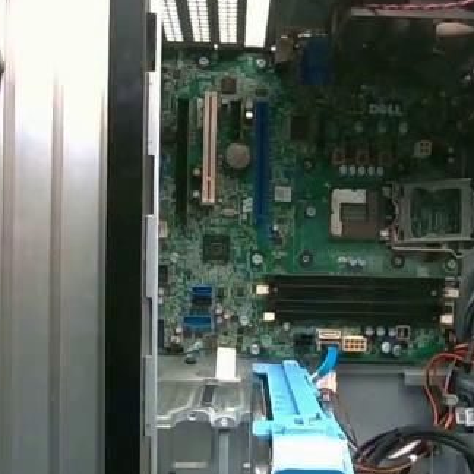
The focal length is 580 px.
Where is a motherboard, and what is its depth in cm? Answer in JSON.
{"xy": [321, 204], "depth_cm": 46.1}
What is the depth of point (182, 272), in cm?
45.8
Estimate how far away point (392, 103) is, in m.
0.458
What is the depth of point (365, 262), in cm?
45.9
